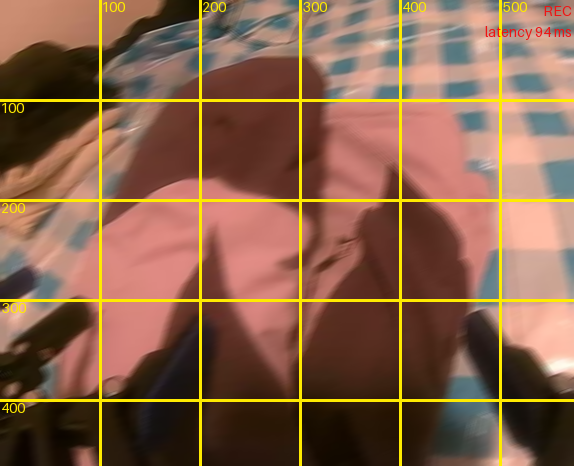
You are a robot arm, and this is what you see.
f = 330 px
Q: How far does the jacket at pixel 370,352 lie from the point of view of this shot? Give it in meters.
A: approx. 0.120 m
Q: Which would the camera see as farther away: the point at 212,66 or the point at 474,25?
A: the point at 212,66
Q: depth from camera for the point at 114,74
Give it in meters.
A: approx. 0.632 m
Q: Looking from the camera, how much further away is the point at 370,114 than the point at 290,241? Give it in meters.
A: approx. 0.071 m
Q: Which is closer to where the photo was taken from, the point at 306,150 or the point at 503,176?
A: the point at 306,150
